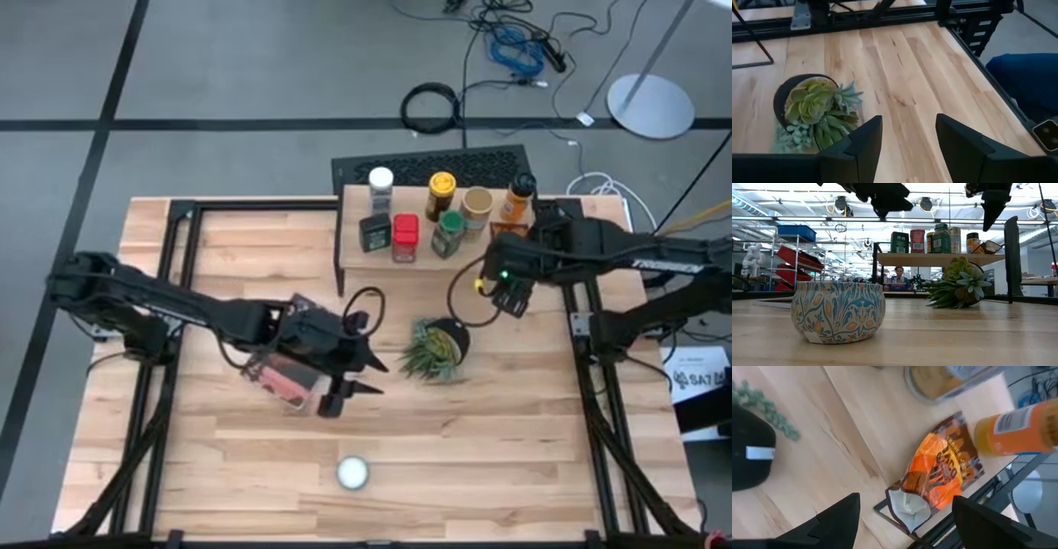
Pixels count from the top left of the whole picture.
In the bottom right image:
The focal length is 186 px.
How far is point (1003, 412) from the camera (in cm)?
23.2
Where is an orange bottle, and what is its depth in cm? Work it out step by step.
Pixel: (1027, 429)
Edges: (1020, 408), (1033, 452)
Apparent size = √((1033 − 1020)² + (452 − 408)²) = 46 px
Physical size ≈ 4.2 cm
Depth = focal length × physical size ÷ apparent size = 186 × 4.2 ÷ 46 = 17.0 cm
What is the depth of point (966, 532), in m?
0.09
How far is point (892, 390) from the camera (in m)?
0.18
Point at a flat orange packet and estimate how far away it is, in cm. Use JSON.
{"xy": [941, 478], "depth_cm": 19.0}
